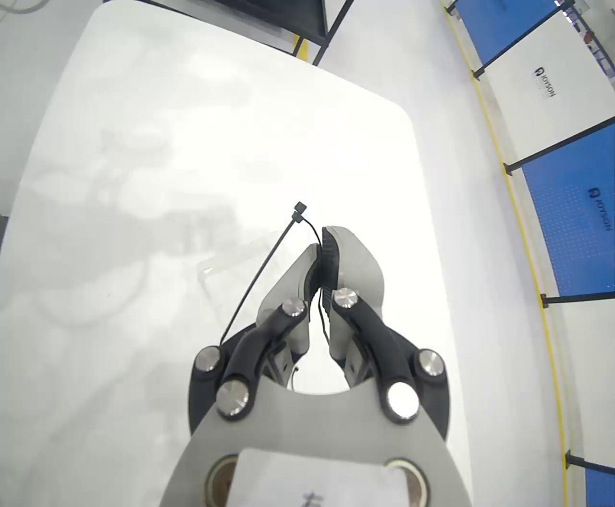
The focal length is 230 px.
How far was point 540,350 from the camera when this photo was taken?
6.350ft

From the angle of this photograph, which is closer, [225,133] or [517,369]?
[225,133]

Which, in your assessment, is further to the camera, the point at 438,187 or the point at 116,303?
the point at 438,187

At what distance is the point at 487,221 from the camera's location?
6.918 ft

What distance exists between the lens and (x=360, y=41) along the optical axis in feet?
6.283

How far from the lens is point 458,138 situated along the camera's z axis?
2257 millimetres

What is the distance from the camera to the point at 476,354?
5.153 ft

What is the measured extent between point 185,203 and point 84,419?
0.234 metres

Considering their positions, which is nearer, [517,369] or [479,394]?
[479,394]

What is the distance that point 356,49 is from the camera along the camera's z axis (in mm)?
1859

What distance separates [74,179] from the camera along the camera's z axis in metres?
0.221

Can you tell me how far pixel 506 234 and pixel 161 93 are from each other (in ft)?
9.513

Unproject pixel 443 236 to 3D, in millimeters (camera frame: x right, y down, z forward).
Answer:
(1028, -20, 1752)

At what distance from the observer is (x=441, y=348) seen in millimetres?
389

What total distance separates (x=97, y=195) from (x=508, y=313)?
2636 mm

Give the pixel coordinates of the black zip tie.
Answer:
(275,250)

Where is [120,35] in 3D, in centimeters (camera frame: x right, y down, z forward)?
(-26.4, -28.0, 27.6)

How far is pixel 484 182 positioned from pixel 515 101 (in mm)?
1293
